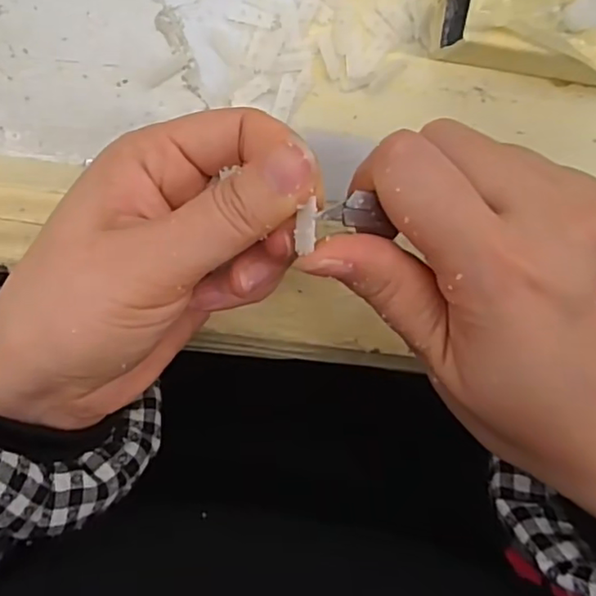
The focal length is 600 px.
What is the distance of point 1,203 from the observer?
22.3 centimetres

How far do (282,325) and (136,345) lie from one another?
95 millimetres

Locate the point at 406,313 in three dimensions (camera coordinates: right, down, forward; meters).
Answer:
(0.029, 0.002, 0.180)

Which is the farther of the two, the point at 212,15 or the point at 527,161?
the point at 212,15

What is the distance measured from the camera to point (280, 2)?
228 mm

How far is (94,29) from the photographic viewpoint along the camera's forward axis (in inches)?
8.68

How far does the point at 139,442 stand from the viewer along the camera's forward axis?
22.2 cm

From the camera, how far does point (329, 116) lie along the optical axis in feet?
0.796

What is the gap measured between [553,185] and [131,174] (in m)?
0.120

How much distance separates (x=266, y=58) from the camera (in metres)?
0.231

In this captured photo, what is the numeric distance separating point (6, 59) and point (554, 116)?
230mm

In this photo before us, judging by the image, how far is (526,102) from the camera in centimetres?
25.5

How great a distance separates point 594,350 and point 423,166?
63 mm

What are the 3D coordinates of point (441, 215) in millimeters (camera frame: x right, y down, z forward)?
(36, -23, 161)

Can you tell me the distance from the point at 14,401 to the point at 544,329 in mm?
148

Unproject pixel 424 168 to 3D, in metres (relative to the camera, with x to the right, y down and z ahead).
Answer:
(0.033, -0.036, 0.163)

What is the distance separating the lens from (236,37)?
0.229 meters

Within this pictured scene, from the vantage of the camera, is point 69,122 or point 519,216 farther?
point 69,122

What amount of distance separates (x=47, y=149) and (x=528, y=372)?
0.187 meters

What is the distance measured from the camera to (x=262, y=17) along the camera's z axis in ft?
0.747

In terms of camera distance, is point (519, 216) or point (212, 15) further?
point (212, 15)
